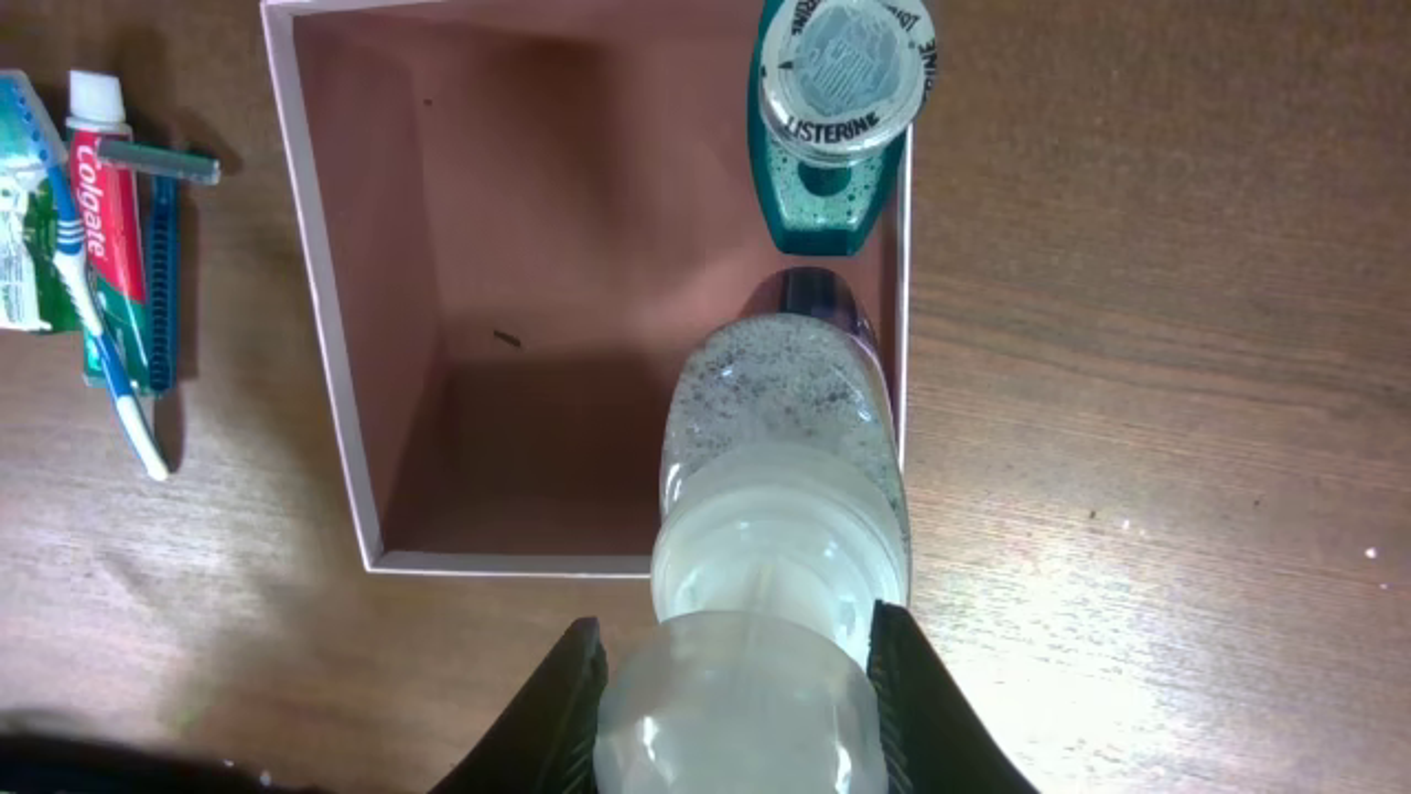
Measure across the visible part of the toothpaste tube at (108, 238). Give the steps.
True size: about 12.2 cm
Edges: (93, 74), (120, 353)
Apparent size = sqrt((120 - 93)^2 + (353 - 74)^2) = 280 px
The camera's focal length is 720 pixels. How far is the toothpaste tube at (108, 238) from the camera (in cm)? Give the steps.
Distance from the camera = focal length * true size / apparent size = 720 * 12.2 / 280 = 31.4 cm
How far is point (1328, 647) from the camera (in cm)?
33.7
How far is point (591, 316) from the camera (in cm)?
32.4
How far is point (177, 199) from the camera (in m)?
0.325
